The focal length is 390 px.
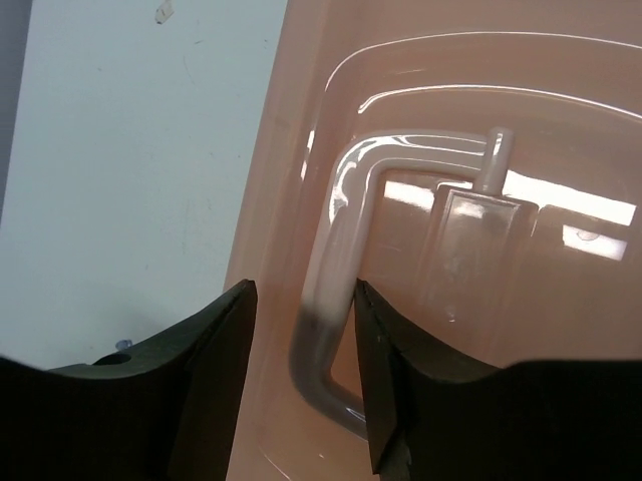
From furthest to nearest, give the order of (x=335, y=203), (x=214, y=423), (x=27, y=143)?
(x=27, y=143)
(x=335, y=203)
(x=214, y=423)

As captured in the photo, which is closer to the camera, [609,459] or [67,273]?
[609,459]

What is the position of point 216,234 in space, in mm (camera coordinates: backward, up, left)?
(-434, 13, 116)

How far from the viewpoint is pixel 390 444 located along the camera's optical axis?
0.250 feet

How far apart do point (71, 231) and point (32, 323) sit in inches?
6.60

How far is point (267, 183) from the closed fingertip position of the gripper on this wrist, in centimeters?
27.3

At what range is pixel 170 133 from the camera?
18.09 inches

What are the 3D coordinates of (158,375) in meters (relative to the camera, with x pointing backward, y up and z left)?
(-0.064, -0.021, 0.027)

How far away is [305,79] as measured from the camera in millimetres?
384

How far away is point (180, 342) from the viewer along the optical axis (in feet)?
0.287

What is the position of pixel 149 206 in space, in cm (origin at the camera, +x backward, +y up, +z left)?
(-47.6, 4.8, 20.8)

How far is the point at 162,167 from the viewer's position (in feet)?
1.527

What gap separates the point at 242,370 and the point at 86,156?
1.706ft

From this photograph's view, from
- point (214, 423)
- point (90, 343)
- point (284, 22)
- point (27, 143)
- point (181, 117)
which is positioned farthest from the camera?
point (27, 143)

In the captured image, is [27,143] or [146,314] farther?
[27,143]

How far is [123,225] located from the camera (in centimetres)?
49.6

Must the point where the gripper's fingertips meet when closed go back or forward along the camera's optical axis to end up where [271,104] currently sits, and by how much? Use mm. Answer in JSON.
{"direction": "forward", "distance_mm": 252}

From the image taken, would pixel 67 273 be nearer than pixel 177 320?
No

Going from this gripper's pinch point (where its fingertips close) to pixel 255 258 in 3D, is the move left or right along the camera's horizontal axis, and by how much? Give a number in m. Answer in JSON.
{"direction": "left", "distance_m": 0.063}

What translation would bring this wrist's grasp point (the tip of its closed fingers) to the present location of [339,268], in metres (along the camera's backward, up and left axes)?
(0.008, 0.009, -0.013)

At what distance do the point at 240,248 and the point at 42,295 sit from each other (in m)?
0.365

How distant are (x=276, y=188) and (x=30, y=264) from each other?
43.9 cm

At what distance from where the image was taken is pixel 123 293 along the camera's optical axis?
499 mm

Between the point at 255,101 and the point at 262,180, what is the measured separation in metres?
0.084

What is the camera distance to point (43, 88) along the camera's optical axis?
1.836 feet

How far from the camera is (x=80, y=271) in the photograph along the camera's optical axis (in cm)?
53.4

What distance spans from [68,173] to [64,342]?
238mm
